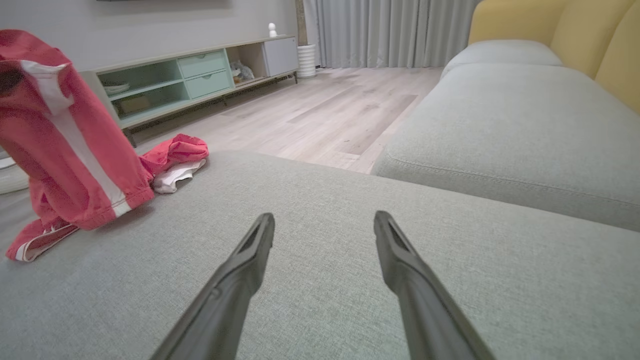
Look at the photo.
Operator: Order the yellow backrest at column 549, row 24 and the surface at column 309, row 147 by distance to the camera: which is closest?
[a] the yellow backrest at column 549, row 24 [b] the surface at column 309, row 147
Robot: [b]
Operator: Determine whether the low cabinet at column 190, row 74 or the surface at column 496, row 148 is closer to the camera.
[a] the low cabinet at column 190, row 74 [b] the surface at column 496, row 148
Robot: [b]
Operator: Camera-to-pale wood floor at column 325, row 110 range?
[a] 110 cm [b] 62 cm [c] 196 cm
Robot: [c]
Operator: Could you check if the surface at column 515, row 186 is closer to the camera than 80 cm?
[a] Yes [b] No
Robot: [a]
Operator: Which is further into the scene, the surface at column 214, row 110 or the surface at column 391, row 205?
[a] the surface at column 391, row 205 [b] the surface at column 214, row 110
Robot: [b]
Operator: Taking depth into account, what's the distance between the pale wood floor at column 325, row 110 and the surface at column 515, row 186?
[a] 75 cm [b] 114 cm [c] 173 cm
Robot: [c]
